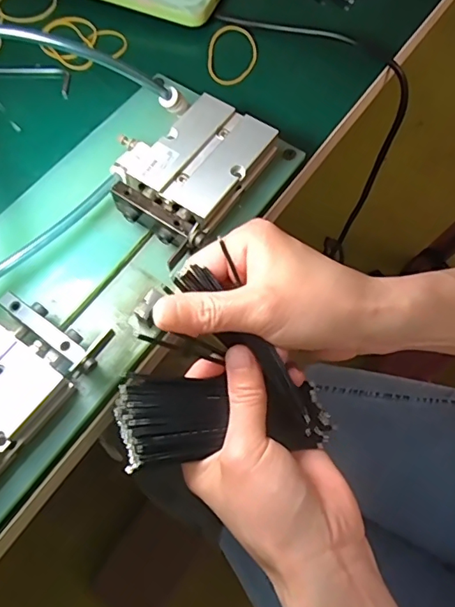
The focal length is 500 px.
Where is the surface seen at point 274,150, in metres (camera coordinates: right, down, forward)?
(0.028, -0.093, 0.297)

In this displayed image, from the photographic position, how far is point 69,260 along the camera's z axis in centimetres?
27.9

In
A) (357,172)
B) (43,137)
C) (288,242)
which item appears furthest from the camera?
(357,172)

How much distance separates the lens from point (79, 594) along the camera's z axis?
33.15 inches

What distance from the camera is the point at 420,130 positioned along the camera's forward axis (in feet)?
4.25

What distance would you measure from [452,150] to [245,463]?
1.36m

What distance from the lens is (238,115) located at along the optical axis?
0.29m

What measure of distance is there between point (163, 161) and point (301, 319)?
12.2cm

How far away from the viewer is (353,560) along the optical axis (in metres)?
0.23

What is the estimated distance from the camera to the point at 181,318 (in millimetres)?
223

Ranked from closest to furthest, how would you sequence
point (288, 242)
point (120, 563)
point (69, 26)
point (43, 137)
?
point (288, 242) → point (43, 137) → point (69, 26) → point (120, 563)

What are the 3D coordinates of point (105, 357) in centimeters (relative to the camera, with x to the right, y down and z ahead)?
(-6.1, 2.7, 25.5)

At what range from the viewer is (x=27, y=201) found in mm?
296

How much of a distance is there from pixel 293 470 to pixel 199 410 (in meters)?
0.05

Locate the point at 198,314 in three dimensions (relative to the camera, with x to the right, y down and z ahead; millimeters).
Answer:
(-13, 5, 225)

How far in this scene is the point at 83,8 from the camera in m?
0.37

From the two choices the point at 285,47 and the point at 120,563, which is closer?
the point at 285,47

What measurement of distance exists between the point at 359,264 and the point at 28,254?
0.91 m

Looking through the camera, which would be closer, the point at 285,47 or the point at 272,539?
the point at 272,539

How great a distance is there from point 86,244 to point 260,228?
10.2cm

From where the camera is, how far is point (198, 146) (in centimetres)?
28.4

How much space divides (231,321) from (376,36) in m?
0.26

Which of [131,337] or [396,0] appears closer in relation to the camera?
[131,337]
